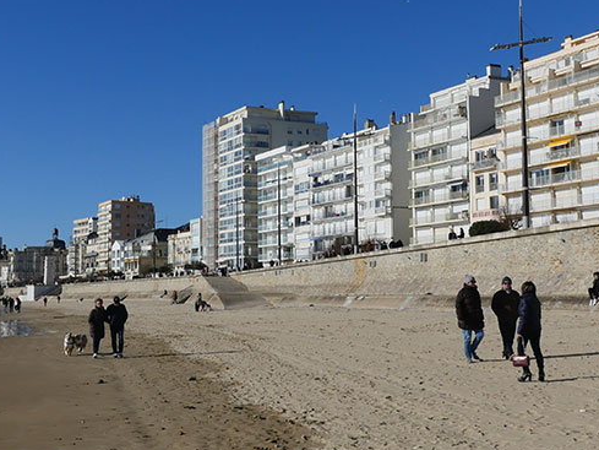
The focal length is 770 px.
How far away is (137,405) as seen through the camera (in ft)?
38.2

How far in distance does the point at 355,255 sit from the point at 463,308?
111 ft

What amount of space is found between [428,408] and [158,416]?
3.62 meters

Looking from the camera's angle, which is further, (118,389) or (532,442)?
(118,389)

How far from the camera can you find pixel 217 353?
1970 centimetres

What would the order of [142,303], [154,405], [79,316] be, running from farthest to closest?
[142,303] > [79,316] > [154,405]

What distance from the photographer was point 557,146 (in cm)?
6168

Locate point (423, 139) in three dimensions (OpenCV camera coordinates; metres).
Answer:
(11.82, -8.23, 74.76)

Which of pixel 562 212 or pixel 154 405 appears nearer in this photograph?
pixel 154 405

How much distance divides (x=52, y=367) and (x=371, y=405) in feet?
32.9

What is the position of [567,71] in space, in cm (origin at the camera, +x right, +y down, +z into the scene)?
(2195, -1256, 6440)

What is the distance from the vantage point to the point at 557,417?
29.8 feet

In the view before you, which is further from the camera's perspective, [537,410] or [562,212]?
[562,212]

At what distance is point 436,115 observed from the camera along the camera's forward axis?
73.3 m

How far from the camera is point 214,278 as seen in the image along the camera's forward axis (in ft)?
218

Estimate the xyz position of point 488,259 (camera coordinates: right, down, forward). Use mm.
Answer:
(8663, 1575, 36066)

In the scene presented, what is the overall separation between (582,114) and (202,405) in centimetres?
5535

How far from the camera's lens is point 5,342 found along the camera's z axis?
91.0 feet

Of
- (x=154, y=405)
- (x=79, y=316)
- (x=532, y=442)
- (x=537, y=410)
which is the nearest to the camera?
(x=532, y=442)

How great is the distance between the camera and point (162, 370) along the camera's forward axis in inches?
639

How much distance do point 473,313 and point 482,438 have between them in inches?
245

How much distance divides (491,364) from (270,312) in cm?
2795

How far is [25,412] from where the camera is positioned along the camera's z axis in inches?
445
